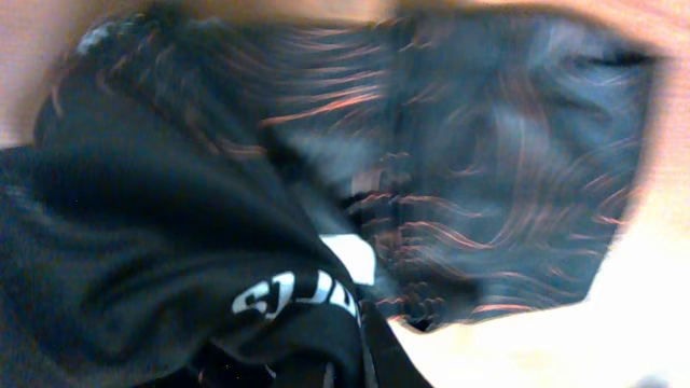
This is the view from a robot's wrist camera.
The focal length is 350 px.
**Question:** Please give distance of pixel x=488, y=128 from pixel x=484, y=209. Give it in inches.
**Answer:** 2.1 inches

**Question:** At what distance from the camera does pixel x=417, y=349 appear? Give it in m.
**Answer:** 0.267 metres

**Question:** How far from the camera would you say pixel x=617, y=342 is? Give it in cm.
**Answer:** 35.2 centimetres

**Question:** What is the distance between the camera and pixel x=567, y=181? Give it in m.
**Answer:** 0.246 metres

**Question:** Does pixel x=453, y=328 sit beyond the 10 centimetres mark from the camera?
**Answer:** Yes

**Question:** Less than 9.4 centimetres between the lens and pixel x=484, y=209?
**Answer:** No

